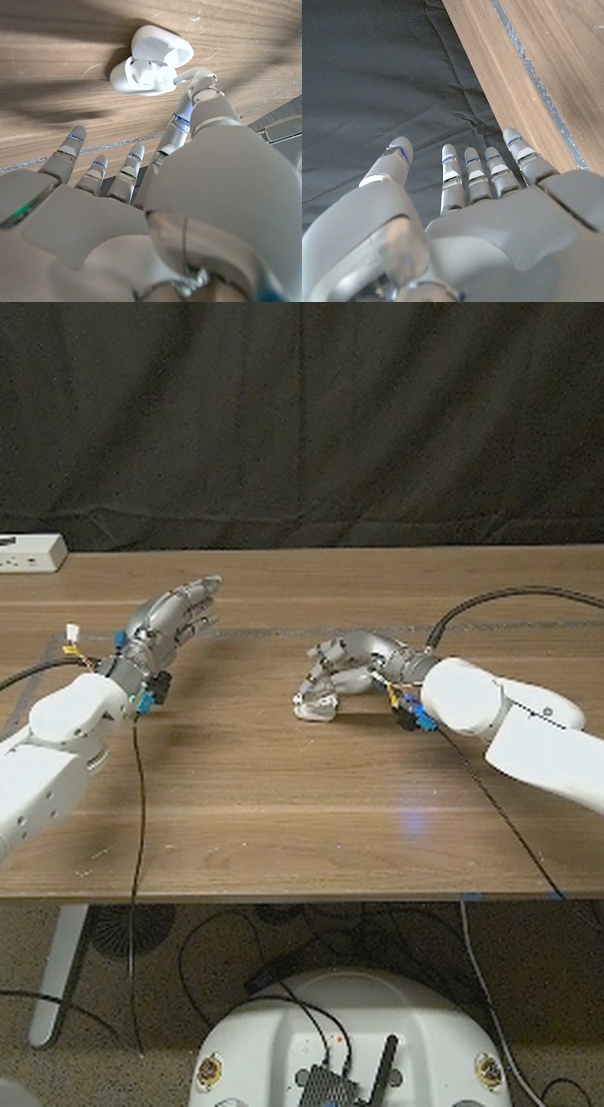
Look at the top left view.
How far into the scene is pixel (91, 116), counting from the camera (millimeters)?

199 mm.

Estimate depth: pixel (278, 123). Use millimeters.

280 mm.

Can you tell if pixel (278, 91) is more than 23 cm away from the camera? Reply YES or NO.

YES.

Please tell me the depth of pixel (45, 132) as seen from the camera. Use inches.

7.4 in.

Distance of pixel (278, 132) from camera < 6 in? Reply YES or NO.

NO.

